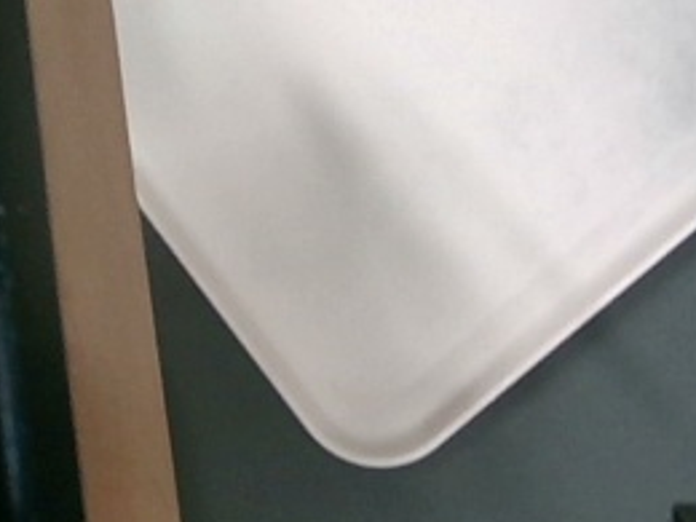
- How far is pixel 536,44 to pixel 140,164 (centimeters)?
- Straight line: 16.4 centimeters.
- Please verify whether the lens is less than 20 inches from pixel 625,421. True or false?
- true
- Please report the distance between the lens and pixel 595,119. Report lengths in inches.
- 14.6 inches, roughly.
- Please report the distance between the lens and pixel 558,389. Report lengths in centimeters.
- Roughly 37.7 centimeters.
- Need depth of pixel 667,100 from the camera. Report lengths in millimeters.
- 363 millimeters, roughly.
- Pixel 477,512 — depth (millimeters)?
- Its depth is about 386 millimeters.
